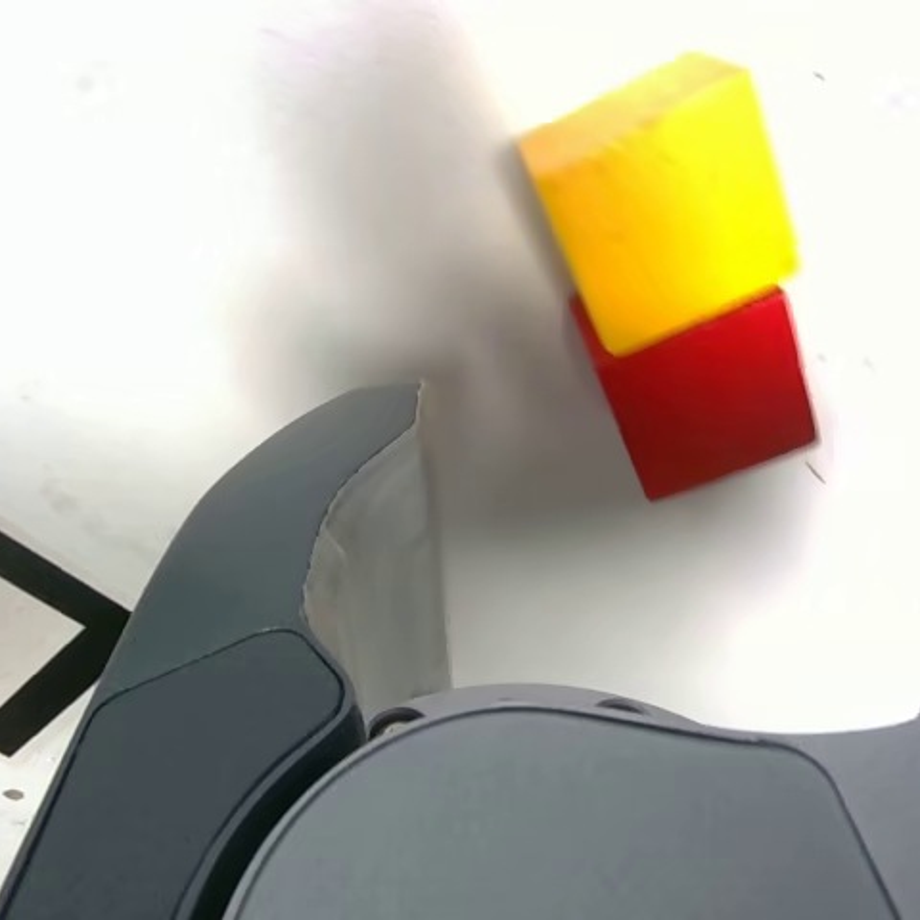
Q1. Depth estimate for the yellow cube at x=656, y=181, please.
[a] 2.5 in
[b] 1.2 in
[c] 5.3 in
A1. [c]

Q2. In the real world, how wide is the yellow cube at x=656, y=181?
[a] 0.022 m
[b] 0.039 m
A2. [b]

